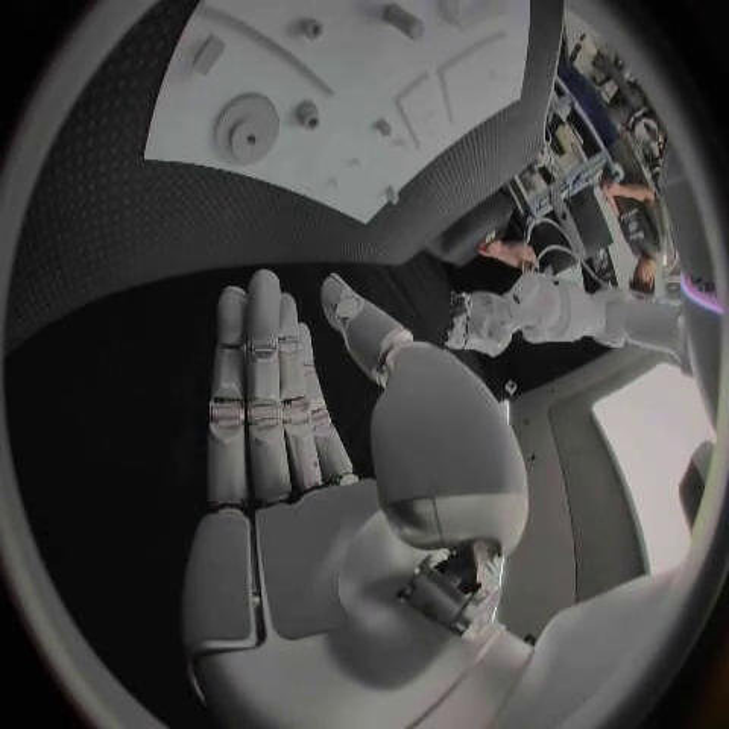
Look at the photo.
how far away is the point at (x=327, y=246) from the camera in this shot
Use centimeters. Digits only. 41.9
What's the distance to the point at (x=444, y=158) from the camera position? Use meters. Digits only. 0.309
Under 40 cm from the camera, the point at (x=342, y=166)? Yes
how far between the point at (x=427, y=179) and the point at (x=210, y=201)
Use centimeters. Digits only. 40.5
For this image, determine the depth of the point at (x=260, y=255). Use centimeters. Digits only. 31.7
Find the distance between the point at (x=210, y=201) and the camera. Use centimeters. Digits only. 17.1
